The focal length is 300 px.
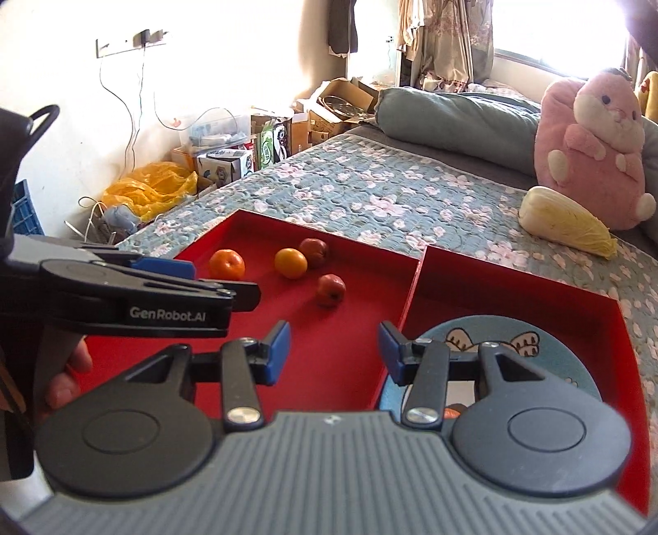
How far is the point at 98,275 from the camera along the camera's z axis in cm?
10.0

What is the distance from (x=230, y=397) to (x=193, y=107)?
1363 mm

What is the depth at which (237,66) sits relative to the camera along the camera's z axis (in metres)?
1.341

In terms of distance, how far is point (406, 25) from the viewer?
5.036 feet

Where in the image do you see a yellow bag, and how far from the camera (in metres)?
(152,185), 1.057 metres

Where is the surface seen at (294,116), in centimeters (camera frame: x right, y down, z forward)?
(-21.6, -74.1, 153.2)

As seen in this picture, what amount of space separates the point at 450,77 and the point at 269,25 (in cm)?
130.3

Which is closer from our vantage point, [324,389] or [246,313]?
[324,389]

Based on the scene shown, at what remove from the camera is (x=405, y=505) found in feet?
0.111

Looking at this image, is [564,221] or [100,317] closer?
[100,317]

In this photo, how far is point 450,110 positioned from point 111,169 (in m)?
1.258

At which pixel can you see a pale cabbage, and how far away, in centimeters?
(568, 226), 38.1 centimeters

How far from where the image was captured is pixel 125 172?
3.466 feet

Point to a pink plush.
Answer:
(592, 152)

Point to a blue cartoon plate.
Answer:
(514, 342)

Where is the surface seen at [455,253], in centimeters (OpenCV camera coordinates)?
(11.5, 0.0, 27.6)

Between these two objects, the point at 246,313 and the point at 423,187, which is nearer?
the point at 246,313

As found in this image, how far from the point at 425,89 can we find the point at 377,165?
1.694m

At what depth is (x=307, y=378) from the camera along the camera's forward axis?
0.235 meters

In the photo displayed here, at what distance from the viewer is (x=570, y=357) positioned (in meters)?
0.206

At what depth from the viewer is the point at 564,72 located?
1452 mm
